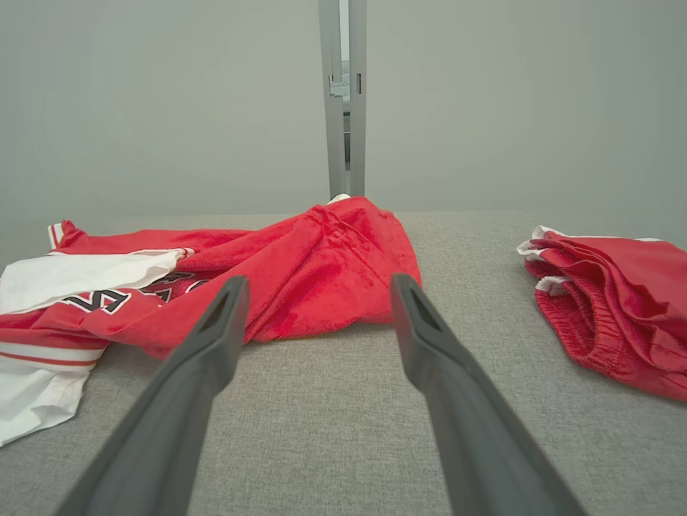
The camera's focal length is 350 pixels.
By my estimate, the surface at (69,208) is 0.822 m from the camera.
By my estimate, the surface at (339,18) is 0.623 m from the camera.
By my estimate, the surface at (154,234) is 0.375 m from the camera.
By my estimate, the surface at (305,335) is 0.269 m from the camera.
By my estimate, the surface at (508,141) is 0.719 m from the camera.
By my estimate, the surface at (175,446) is 0.060 m from the camera.
The camera sees the surface at (63,61) at a depth of 0.650 m.
